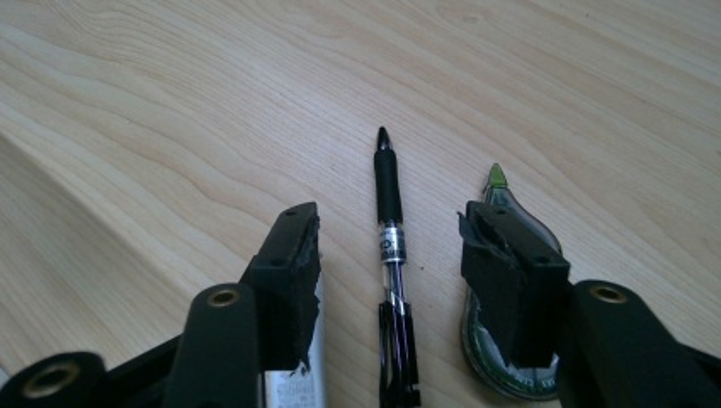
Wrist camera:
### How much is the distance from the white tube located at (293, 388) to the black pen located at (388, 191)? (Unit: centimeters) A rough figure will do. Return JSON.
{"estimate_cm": 9}

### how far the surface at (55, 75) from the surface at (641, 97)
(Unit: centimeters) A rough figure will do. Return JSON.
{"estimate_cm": 34}

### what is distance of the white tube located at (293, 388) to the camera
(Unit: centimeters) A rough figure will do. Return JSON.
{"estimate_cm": 13}

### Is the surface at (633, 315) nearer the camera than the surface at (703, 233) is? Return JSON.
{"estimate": true}

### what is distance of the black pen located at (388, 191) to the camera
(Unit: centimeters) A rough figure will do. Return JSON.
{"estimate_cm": 18}

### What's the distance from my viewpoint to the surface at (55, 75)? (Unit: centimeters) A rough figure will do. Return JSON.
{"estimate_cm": 22}

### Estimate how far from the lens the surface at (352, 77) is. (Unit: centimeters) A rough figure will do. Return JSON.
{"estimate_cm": 22}

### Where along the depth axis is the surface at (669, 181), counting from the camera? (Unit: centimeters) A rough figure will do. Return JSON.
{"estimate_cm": 19}

